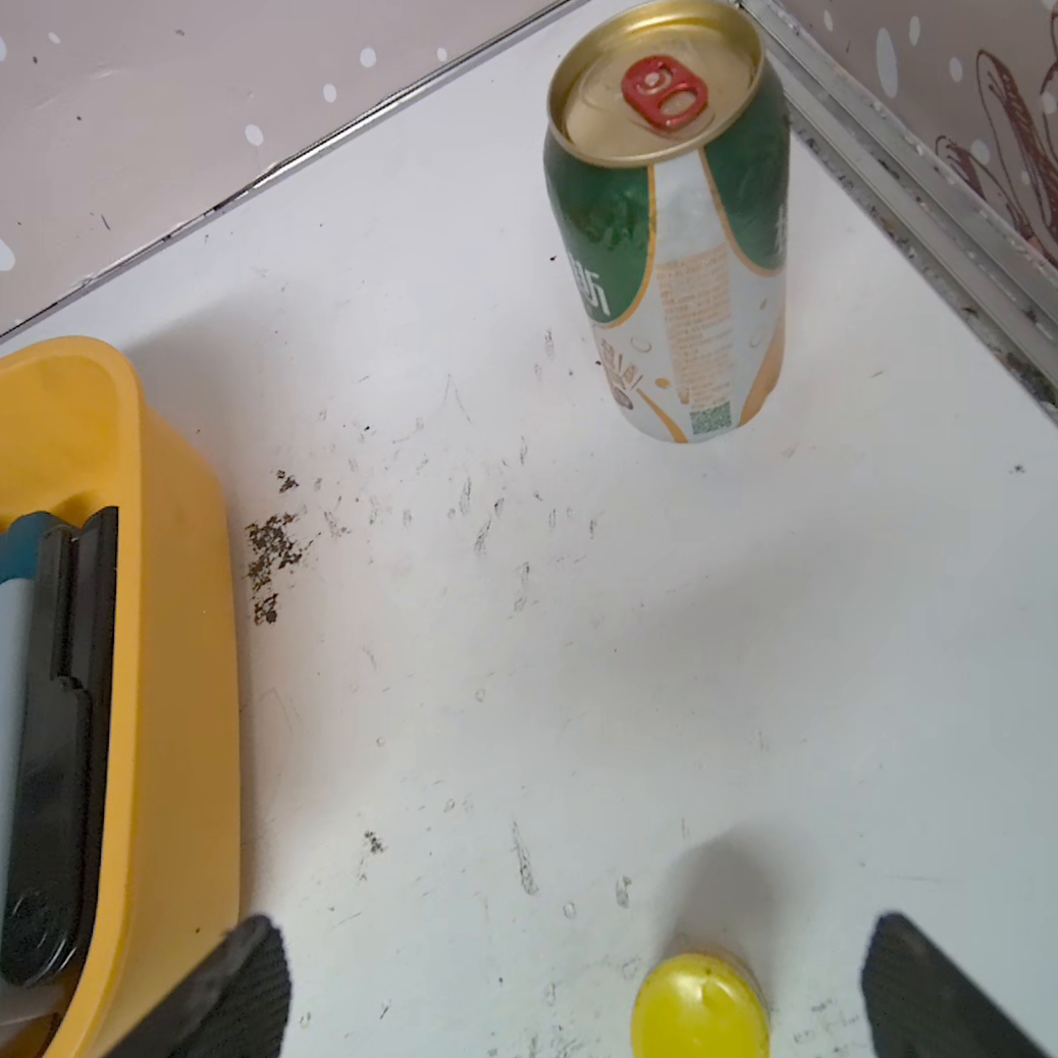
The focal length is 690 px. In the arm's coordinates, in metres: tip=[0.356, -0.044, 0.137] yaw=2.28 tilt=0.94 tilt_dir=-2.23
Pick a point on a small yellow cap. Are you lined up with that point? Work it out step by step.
Small yellow cap: pixel (701, 1036)
Spot straight below the gripper: (689, 931)
Offset right in the image ≈ 0.005 m
Offset up in the image ≈ -0.020 m
Image right, in the arm's axes = (cos(yaw), sin(yaw)) = (cos(2.28), sin(2.28)) = (-0.651, 0.759)
Image up, in the arm's axes = (-sin(yaw), cos(yaw)) = (-0.759, -0.651)
Move = offset right · image right + offset up · image up = 0.005 · (-0.651, 0.759) + (-0.020) · (-0.759, -0.651) = (0.012, 0.017) m
Goal = tip + move = (0.356, -0.044) + (0.012, 0.017) = (0.368, -0.027) m
Distance to move = √(0.012² + 0.017²) = 0.021 m
Lined up (within 0.02 m)? 0.021 ≥ 0.02, so no
